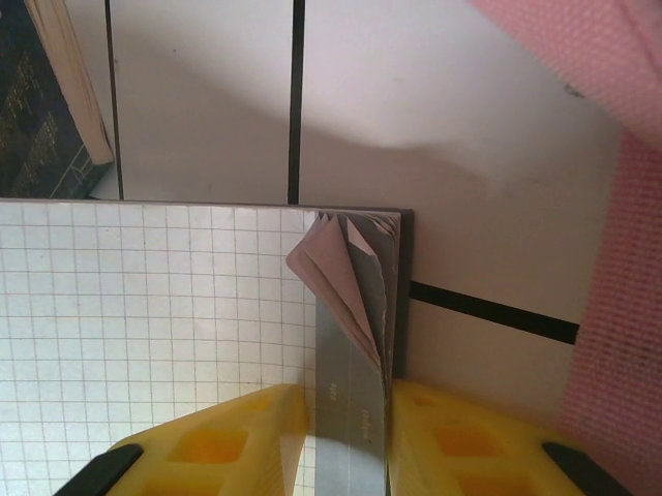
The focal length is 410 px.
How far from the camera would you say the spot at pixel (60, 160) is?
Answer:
It's roughly 17.8 cm from the lens.
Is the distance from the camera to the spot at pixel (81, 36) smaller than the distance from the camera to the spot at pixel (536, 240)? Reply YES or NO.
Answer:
NO
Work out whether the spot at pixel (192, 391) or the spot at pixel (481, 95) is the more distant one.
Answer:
The spot at pixel (192, 391).
